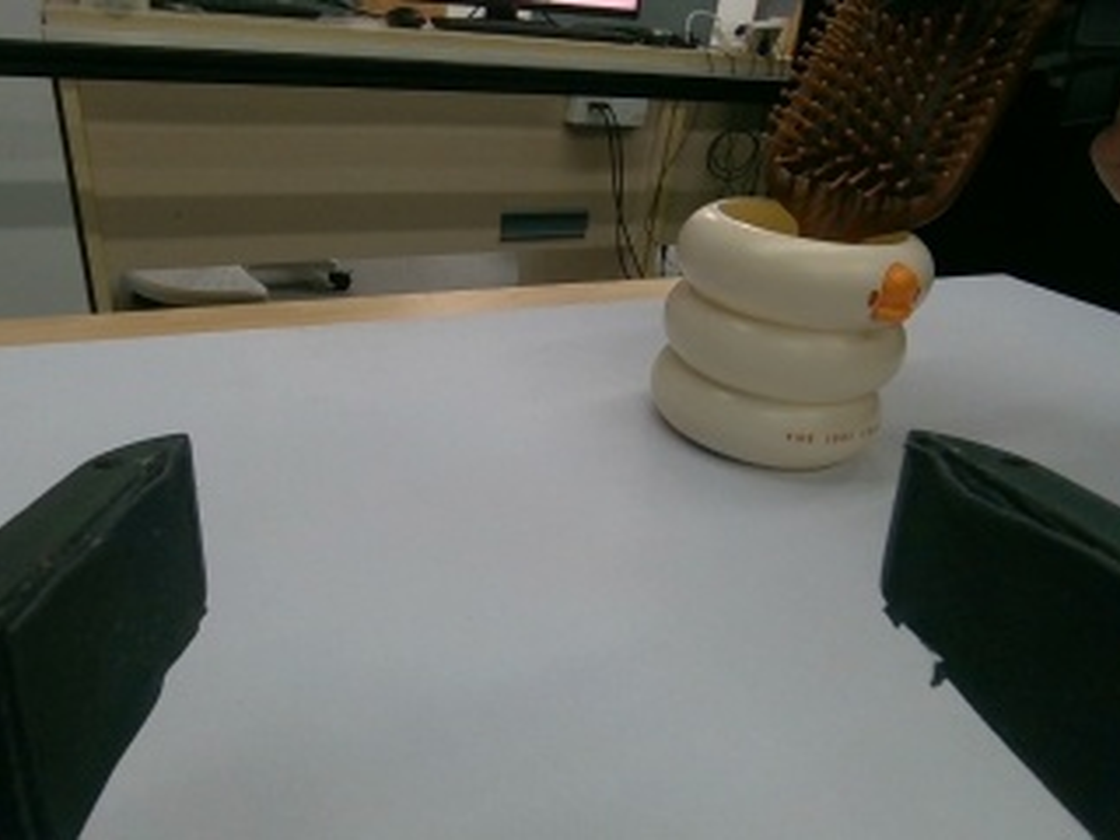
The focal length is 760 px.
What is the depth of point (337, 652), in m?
0.222
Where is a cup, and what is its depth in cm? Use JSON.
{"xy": [775, 369], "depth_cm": 30.6}
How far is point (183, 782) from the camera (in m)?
0.183
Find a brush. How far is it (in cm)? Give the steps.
Location: (890, 106)
Edge pixels: (806, 47), (984, 145)
Apparent size = √((984 − 806)² + (145 − 47)²) = 203 px
Real size ≈ 8.3 cm
Depth = focal length × real size ÷ apparent size = 760 × 8.3 ÷ 203 = 31.1 cm
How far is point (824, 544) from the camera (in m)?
0.286
